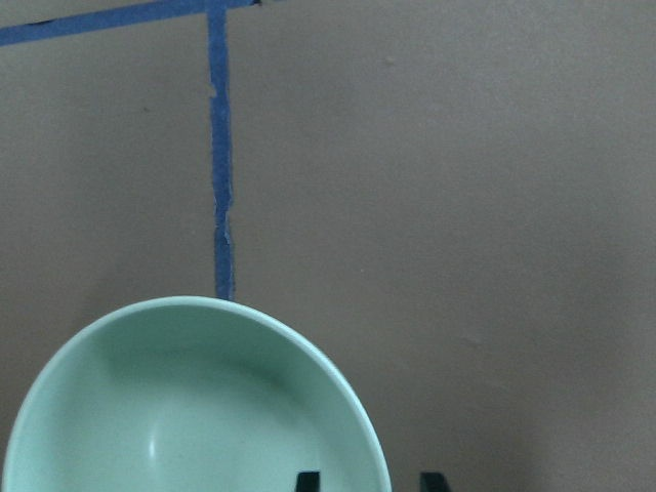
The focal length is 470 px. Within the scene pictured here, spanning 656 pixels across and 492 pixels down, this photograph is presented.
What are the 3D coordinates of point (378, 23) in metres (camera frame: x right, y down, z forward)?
(0.022, -0.100, 0.214)

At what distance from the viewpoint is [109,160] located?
23.2cm

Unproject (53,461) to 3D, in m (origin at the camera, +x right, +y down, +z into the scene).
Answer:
(-0.104, 0.082, 0.178)

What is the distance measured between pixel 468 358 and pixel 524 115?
0.105 meters

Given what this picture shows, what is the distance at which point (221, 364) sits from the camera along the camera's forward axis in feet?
0.650

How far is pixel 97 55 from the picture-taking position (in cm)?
23.8

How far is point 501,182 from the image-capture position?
0.200 metres

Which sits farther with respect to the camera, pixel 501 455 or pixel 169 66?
pixel 169 66

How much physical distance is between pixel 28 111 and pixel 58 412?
15.6 cm

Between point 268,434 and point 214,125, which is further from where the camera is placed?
point 214,125

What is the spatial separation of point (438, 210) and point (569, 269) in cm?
5.7

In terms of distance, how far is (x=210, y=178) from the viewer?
0.222m

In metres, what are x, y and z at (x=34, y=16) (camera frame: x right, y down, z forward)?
(-0.154, -0.119, 0.246)

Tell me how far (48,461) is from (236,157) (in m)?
0.144

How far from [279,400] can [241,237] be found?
0.242ft

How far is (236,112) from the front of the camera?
222 millimetres

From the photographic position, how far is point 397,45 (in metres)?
0.211

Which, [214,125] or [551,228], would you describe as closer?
[551,228]

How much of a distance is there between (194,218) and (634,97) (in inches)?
7.73

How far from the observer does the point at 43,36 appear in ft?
0.801

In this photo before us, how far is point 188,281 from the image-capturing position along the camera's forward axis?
22.0 cm
